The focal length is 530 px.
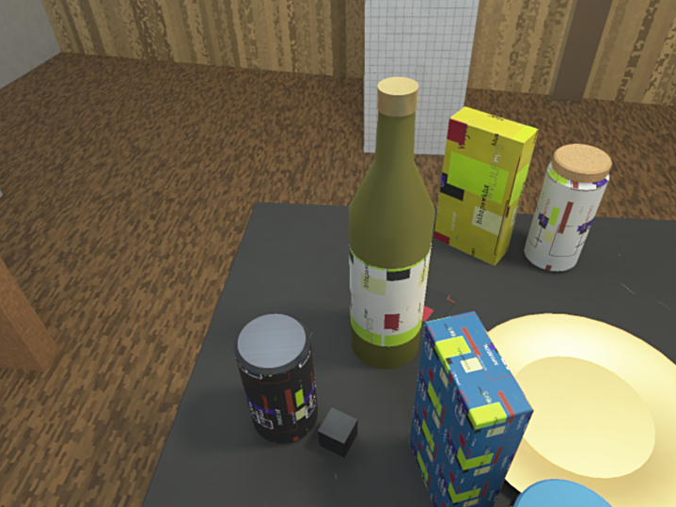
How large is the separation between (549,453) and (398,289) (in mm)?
207

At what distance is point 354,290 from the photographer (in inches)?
20.12

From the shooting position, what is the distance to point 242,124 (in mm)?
2772

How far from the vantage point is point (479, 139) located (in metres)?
0.591

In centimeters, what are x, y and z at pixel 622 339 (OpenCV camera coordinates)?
(30.5, 9.2, 57.0)

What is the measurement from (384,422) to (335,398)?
0.056 metres

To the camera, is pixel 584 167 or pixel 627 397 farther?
pixel 584 167

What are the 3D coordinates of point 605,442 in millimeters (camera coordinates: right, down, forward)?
(250, 177, 494)

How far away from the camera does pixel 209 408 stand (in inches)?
21.05

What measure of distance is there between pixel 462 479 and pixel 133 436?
132.5 centimetres

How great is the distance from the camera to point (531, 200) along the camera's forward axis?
2.211 metres

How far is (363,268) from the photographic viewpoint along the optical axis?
18.81 inches

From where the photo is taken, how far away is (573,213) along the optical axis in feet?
1.966

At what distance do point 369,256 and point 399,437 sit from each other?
0.603 feet

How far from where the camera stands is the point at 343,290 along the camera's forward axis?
65.4 cm

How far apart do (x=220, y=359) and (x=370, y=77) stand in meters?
1.922

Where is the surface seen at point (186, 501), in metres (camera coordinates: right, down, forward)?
(-0.136, 0.223, 0.465)

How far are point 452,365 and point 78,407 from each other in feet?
4.936

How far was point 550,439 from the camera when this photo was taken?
0.497m
